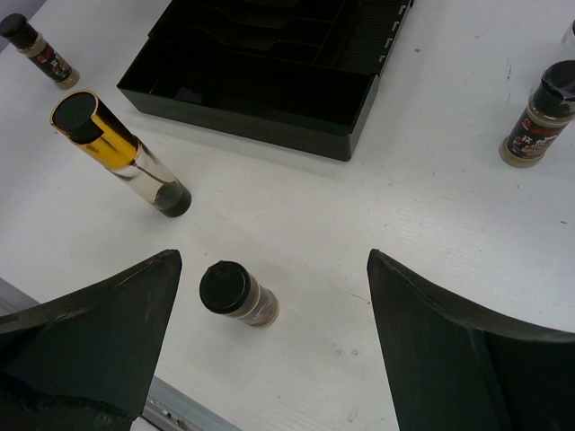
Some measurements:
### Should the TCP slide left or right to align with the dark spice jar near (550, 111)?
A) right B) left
A) right

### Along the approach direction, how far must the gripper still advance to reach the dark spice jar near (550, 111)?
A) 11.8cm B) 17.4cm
B) 17.4cm

